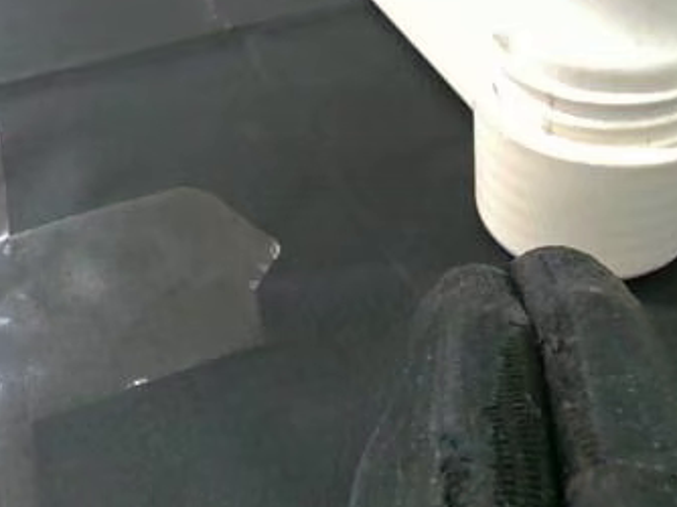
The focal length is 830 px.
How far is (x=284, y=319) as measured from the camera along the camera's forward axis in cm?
19.4

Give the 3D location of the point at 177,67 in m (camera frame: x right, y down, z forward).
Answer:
(-0.049, -0.057, 0.262)

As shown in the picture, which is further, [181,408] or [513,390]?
[181,408]

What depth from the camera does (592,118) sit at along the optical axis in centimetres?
15.3

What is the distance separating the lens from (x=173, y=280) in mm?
206

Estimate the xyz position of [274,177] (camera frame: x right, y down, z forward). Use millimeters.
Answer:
(-16, -21, 225)

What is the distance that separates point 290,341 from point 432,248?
41 millimetres

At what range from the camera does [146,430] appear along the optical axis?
0.589ft

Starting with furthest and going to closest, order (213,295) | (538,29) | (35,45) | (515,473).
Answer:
(35,45)
(213,295)
(538,29)
(515,473)

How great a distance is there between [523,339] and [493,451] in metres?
0.01

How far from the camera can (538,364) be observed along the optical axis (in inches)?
2.83

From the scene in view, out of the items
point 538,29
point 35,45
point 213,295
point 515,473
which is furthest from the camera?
point 35,45

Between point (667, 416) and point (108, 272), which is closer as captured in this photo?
point (667, 416)

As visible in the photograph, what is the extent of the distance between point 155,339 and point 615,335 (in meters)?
0.14

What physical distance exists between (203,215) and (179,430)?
6.1 centimetres

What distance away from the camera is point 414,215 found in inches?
8.33

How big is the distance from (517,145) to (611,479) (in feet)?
0.36

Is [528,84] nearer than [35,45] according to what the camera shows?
Yes

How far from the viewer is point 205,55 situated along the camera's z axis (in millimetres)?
264

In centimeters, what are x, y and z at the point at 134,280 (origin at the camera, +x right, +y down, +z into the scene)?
(-4.7, 0.6, 20.7)

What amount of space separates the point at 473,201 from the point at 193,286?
7.2cm

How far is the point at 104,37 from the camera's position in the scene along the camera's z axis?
0.28 metres

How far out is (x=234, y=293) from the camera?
20.1cm
